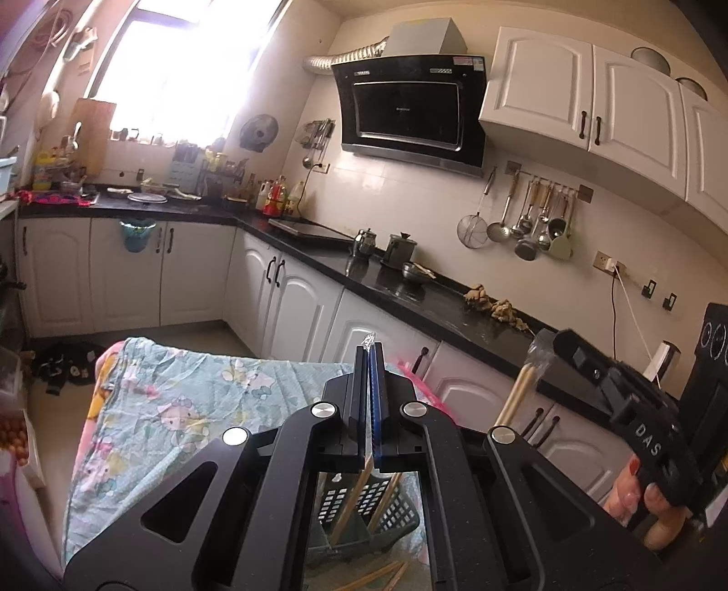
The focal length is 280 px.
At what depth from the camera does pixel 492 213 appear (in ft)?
3.838

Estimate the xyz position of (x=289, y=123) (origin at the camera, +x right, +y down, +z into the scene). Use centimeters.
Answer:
(-57.7, -128.4, 184.7)

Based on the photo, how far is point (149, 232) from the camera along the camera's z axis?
3.119 feet

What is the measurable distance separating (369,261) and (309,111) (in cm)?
146.4

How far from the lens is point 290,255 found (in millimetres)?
1131

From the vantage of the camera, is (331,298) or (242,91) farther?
(242,91)

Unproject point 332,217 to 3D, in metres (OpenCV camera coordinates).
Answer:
(-0.198, -0.458, 1.725)

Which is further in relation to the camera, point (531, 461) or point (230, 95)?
point (230, 95)

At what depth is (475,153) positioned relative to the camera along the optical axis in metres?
1.084

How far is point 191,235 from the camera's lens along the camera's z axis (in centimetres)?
120.6

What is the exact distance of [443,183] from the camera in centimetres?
129.9

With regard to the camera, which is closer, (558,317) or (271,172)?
(558,317)

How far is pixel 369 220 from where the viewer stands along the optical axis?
157.0cm

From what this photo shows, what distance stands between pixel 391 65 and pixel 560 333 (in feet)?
4.667

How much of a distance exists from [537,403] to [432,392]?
32.4cm

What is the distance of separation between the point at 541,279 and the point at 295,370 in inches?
41.49

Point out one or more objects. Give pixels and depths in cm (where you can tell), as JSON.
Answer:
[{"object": "cloth-covered table", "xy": [173, 409], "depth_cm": 38.1}, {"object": "slotted basket", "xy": [364, 508], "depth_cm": 29.3}, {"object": "counter", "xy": [409, 296]}, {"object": "range hood", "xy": [409, 113], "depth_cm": 117.9}]

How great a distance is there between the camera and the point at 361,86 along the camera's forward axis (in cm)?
123.6
